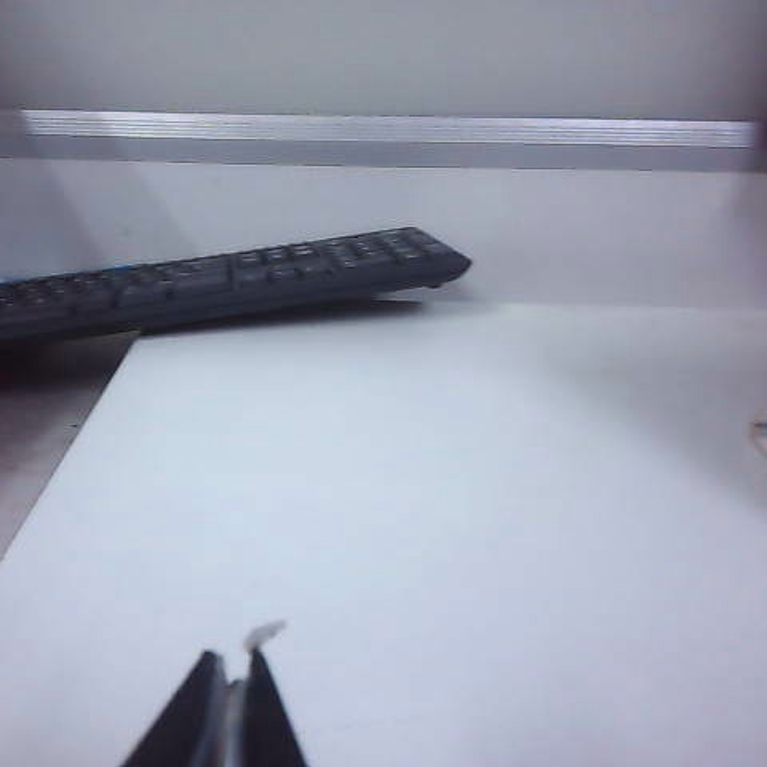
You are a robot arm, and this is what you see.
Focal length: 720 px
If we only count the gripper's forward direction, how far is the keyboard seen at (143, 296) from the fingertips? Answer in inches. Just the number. 13.8
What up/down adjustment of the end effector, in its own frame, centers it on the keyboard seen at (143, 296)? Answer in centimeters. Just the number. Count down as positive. 8.9
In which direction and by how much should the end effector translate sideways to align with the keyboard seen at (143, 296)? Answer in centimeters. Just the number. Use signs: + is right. -9.5
